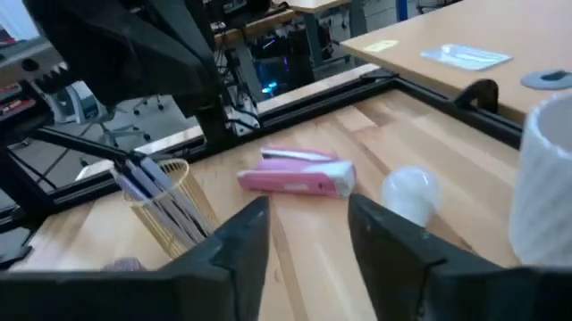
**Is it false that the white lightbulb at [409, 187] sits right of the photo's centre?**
no

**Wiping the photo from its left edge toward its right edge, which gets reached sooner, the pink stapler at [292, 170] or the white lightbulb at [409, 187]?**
the pink stapler

